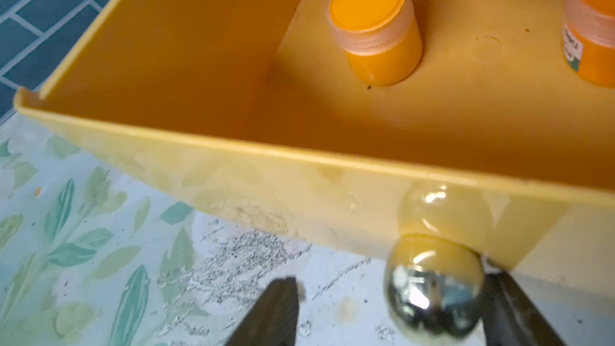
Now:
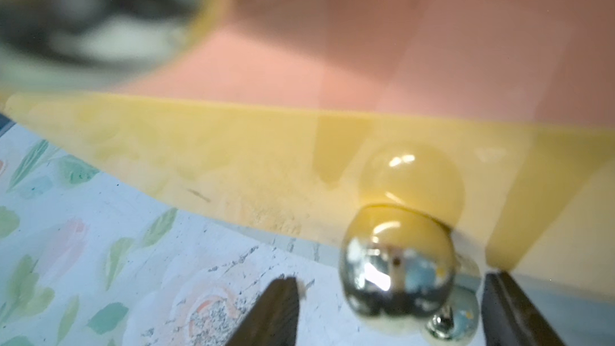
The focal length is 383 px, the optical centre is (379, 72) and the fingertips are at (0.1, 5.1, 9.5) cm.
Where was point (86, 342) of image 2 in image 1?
[160, 230]
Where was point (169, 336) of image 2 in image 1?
[233, 224]
